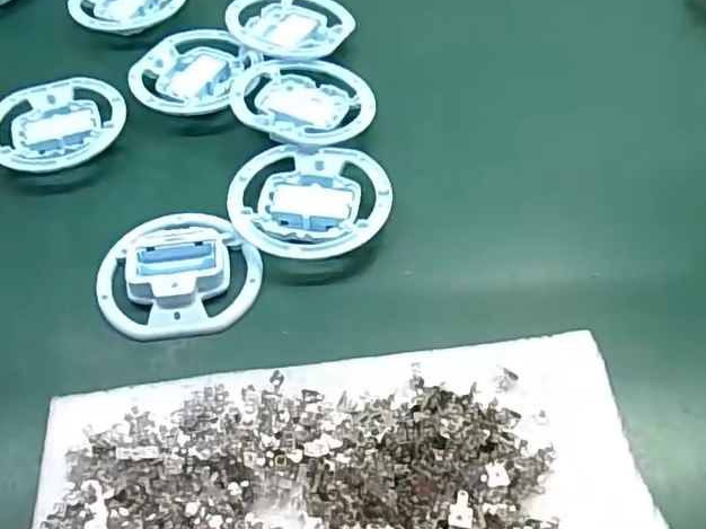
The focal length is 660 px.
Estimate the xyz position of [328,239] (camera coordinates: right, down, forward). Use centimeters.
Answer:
(-1.7, -1.5, 42.9)

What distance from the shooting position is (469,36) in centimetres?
66.9

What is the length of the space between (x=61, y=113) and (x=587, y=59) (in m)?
0.461

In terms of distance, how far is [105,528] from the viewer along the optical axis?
0.986 feet

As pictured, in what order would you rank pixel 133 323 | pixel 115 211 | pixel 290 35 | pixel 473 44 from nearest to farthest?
pixel 133 323, pixel 115 211, pixel 290 35, pixel 473 44

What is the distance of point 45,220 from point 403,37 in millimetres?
387

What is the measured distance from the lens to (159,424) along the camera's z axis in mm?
342

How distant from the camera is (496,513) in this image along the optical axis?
0.309 metres

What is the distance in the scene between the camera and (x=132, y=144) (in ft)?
1.665

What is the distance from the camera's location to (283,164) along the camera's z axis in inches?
18.73

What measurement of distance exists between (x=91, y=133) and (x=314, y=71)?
182mm

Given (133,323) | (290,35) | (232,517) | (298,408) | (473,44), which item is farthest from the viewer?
(473,44)

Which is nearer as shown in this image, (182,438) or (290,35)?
(182,438)

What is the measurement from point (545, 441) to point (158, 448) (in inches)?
7.84

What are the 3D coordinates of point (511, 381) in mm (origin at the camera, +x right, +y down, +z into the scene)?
(85, 65, 369)

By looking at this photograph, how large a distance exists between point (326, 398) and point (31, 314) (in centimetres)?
20.3

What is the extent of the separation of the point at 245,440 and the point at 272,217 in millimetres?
168

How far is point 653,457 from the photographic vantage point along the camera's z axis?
35.6 cm

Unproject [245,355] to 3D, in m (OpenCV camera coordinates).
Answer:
(-0.066, 0.055, 0.393)

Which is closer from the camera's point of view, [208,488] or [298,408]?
[208,488]

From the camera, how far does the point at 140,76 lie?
0.544 metres

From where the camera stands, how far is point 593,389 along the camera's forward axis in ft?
1.216

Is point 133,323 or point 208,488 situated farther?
point 133,323
